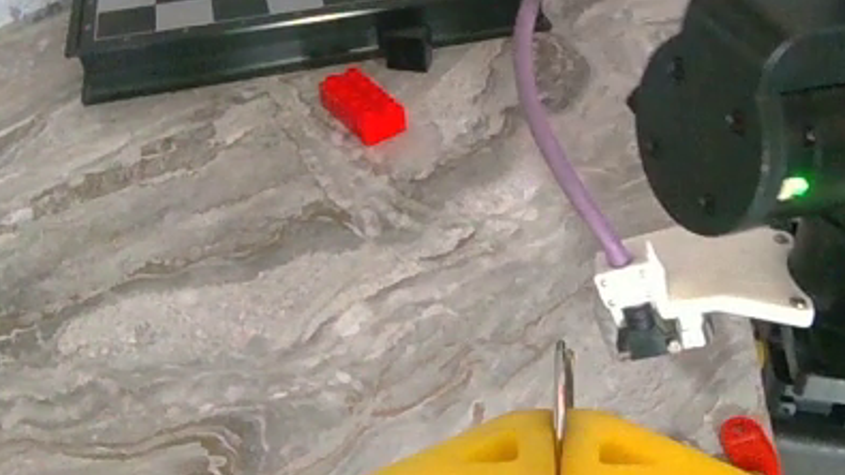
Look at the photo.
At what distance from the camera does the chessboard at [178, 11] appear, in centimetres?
61.5cm
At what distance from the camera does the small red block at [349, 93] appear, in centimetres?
57.6cm
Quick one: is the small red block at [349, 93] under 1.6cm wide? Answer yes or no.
no
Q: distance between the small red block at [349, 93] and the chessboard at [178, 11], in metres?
0.155m
